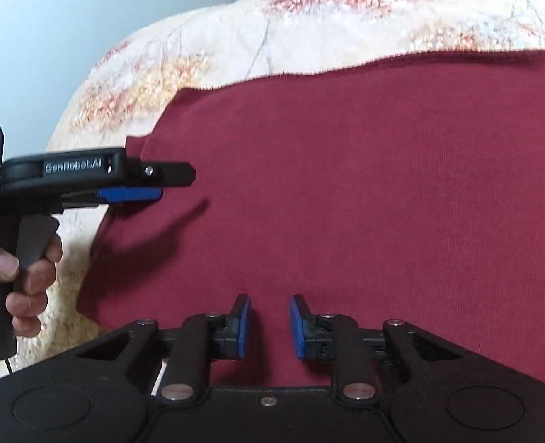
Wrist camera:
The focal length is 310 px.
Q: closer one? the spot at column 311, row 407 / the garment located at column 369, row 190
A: the spot at column 311, row 407
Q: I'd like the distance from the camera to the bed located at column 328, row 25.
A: around 294 millimeters
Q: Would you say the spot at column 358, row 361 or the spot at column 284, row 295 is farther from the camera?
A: the spot at column 284, row 295
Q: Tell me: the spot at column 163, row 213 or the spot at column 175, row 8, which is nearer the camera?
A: the spot at column 163, row 213
